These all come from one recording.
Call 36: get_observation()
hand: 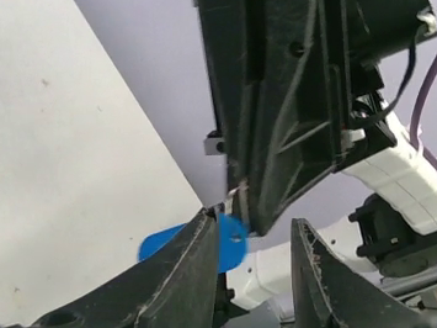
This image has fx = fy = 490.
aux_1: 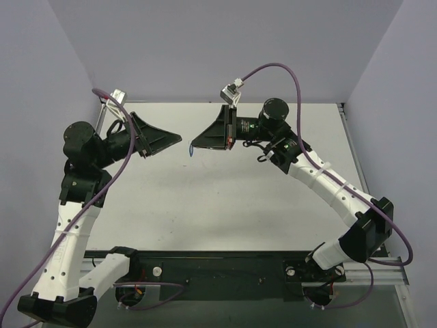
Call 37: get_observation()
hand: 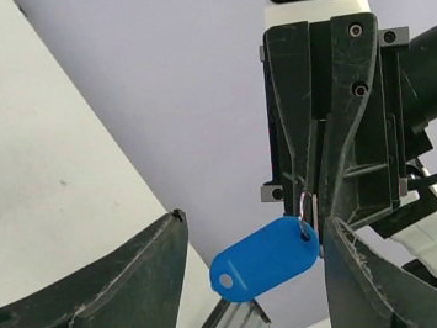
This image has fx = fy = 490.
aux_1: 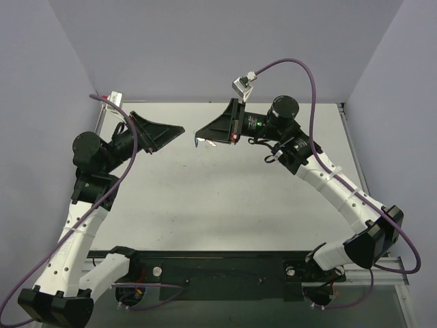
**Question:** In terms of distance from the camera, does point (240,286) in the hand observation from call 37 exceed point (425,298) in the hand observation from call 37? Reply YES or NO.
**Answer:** YES

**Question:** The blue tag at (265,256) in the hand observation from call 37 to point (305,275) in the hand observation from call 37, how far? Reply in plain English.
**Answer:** They're about 31.0 inches apart.

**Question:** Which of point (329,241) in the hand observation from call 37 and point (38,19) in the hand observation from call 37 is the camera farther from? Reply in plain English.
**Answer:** Point (38,19) in the hand observation from call 37 is further away.

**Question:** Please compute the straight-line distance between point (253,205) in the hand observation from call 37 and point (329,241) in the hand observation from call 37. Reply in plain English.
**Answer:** Roughly 31.1 inches in a straight line.

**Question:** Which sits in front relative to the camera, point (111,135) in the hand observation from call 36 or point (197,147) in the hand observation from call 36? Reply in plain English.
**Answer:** Point (111,135) in the hand observation from call 36 is nearer the lens.

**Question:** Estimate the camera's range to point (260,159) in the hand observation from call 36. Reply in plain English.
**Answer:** 7.4 inches from the camera.

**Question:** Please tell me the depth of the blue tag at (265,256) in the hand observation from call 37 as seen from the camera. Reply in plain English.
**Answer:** I'd estimate 6.7 inches.

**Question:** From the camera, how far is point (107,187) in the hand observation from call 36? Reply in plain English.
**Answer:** It's roughly 29.9 inches from the lens.

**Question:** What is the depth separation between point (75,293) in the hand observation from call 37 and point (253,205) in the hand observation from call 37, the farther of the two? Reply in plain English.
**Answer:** Around 32.6 inches, I think.

